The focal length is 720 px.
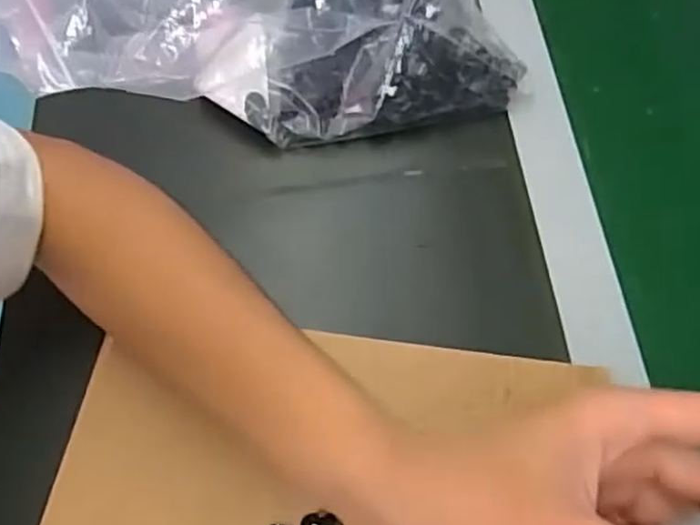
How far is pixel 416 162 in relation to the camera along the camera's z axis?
17.68 inches

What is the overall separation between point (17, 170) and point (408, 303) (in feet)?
0.843

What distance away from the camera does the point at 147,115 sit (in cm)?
43.6

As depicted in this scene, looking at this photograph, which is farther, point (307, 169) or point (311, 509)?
point (307, 169)

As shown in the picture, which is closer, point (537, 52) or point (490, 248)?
point (490, 248)

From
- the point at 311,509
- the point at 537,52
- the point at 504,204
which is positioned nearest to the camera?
the point at 311,509

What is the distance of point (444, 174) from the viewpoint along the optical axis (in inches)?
17.49

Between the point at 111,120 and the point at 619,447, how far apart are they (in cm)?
33.3

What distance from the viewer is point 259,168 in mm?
446

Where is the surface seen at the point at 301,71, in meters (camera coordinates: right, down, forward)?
(-0.031, -0.121, 0.457)

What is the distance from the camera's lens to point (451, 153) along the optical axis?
0.451 metres

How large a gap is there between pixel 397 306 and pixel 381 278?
2.1 cm

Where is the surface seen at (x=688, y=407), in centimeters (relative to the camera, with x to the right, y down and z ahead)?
(11.8, 5.1, 25.3)

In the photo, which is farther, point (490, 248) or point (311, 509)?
point (490, 248)

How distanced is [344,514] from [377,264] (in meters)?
0.183

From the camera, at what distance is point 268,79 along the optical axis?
44.6 cm

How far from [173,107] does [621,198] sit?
0.605 meters

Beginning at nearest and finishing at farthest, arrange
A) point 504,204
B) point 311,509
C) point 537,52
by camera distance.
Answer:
point 311,509, point 504,204, point 537,52

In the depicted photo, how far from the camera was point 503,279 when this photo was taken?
46.1cm

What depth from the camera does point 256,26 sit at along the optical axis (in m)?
0.435

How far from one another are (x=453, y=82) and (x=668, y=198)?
0.493 metres

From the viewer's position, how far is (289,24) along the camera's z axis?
0.438m

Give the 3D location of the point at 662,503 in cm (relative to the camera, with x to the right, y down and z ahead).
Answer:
(11.9, 9.2, 27.7)
